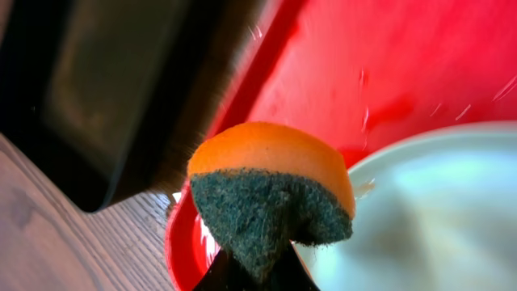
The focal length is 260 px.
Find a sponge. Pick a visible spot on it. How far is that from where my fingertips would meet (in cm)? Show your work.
Where the fingertips would meet: at (256, 239), depth ≈ 9.5 cm
Sponge: at (271, 188), depth ≈ 6.9 cm
Ahead = object depth - fingertip depth = 6.9 - 9.5 = -2.6 cm
Right of the fingertips ≈ 0.4 cm
Down from the fingertips ≈ -2.3 cm
Total distance = √(ahead² + right² + down²) = √((-2.6)² + 0.4² + (-2.3)²) = 3.5 cm
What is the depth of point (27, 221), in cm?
28.8
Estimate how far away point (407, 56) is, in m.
0.139
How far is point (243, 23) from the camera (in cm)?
18.1
